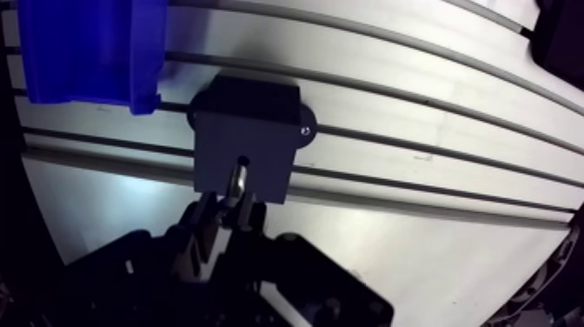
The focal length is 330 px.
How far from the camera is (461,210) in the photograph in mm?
374

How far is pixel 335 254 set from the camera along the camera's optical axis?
1.318ft

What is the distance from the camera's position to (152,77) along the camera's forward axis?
0.240m

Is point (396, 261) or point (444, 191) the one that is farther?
point (396, 261)

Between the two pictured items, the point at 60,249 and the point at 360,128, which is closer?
the point at 360,128

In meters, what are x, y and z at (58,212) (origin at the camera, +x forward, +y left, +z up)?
(0.364, 0.306, -0.053)

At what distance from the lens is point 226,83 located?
26.3 cm

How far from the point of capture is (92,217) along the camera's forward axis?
0.367 meters

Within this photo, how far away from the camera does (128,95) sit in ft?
0.825

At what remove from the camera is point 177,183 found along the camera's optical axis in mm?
333

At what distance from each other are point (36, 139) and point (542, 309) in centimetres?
400.5

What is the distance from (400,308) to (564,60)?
0.434 meters

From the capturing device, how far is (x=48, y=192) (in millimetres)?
342

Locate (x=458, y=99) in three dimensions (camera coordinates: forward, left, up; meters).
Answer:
(0.285, -0.163, 0.070)

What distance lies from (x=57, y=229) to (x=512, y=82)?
0.591 meters

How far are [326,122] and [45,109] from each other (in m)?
0.301

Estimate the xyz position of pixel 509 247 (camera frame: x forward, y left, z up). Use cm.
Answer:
(40.5, -32.7, -11.1)

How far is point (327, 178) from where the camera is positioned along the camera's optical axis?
1.132ft

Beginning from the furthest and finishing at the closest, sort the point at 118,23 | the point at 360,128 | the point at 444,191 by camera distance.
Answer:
the point at 444,191, the point at 360,128, the point at 118,23

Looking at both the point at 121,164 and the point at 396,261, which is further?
the point at 396,261

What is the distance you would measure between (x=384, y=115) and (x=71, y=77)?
292 millimetres

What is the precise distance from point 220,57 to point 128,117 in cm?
11.2

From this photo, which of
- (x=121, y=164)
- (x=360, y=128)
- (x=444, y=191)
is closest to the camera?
(x=360, y=128)
